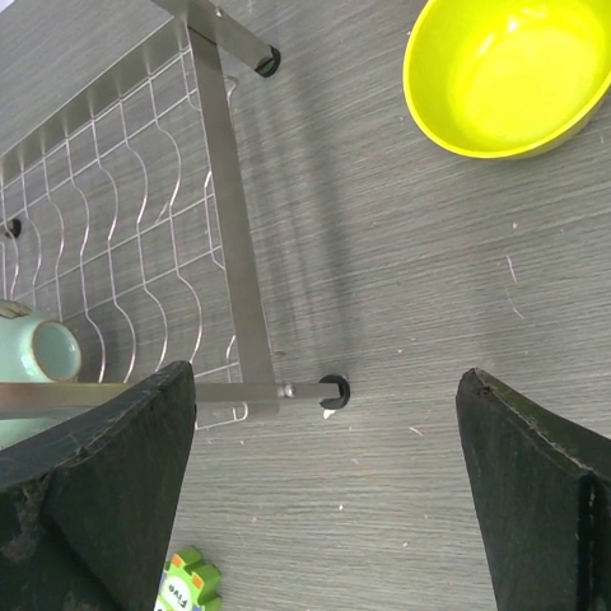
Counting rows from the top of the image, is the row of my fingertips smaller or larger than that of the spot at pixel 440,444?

smaller

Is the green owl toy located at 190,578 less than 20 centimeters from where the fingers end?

no

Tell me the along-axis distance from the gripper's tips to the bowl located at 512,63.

22.7 centimeters

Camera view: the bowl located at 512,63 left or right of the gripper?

right

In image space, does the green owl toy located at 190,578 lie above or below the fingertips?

below

